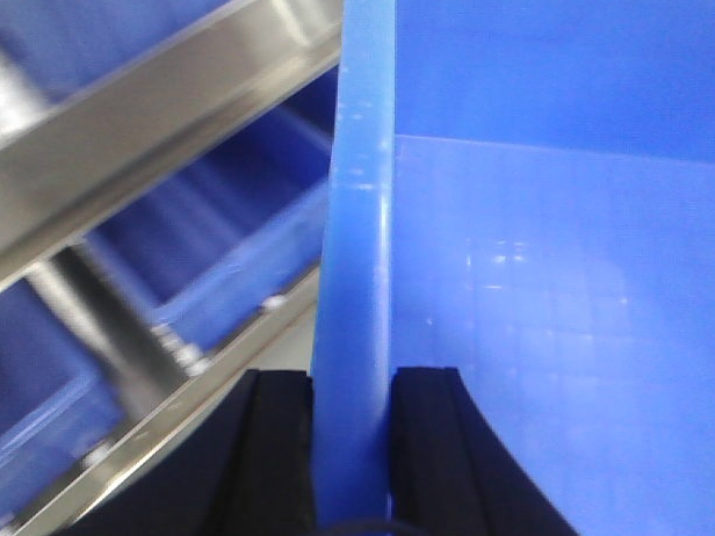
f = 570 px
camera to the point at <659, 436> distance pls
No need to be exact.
about 29 cm
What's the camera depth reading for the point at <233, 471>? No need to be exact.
about 8 cm
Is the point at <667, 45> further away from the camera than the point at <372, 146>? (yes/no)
yes
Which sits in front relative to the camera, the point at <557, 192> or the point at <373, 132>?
the point at <373, 132>
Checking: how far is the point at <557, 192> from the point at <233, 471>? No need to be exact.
about 28 cm
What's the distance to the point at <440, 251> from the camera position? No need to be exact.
about 31 cm
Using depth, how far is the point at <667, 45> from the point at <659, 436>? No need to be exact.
about 19 cm
